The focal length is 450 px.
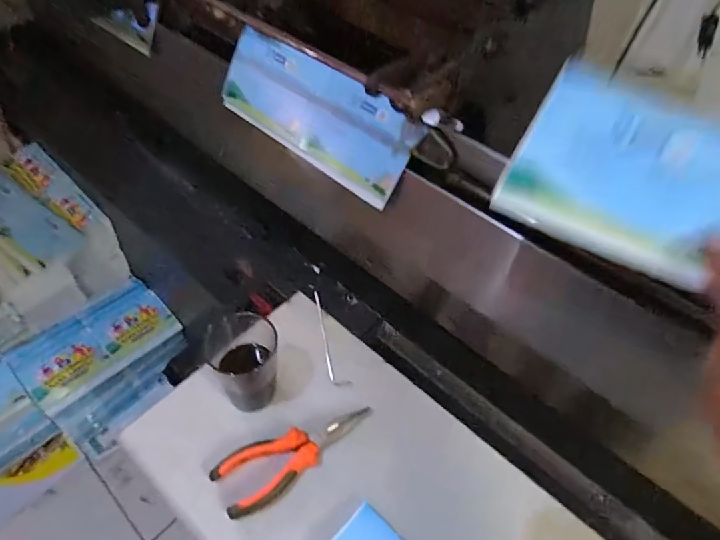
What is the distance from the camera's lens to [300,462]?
0.425 metres

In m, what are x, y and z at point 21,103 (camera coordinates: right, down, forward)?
(-0.808, -0.398, 1.082)

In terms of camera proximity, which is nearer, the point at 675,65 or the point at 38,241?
the point at 675,65

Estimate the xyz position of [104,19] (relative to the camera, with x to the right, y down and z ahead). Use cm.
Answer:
(-42.6, -41.7, 75.6)

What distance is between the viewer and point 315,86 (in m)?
0.590

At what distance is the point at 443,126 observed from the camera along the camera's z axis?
19.05 inches

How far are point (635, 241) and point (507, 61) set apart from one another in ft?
0.891

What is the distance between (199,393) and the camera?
0.465 meters

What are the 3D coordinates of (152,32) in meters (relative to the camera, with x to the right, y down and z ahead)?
(-0.317, -0.363, 0.693)

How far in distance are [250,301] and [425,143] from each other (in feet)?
1.262

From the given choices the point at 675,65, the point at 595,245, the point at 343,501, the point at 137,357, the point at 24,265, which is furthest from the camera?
the point at 137,357

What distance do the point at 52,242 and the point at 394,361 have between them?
2.587 ft

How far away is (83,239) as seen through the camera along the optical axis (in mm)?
1012

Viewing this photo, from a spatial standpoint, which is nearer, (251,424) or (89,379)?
(251,424)

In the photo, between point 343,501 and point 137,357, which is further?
point 137,357

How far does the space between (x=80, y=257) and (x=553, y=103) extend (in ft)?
3.388

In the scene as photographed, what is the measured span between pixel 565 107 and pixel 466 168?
0.174m

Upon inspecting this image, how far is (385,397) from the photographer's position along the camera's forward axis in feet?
1.571

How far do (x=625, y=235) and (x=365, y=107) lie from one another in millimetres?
340

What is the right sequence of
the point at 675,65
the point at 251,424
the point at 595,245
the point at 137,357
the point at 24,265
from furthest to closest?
the point at 137,357 → the point at 24,265 → the point at 675,65 → the point at 251,424 → the point at 595,245

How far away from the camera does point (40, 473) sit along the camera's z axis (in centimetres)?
101.0

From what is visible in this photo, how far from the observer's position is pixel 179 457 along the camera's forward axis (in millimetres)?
422

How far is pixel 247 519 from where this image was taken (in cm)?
40.2
